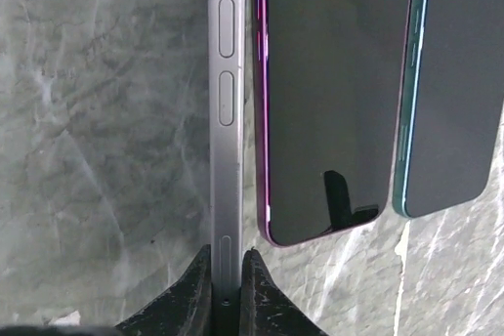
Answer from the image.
1. Are my finger tips less than 6 centimeters off from the phone at pixel (331, 14)? Return a boolean.
false
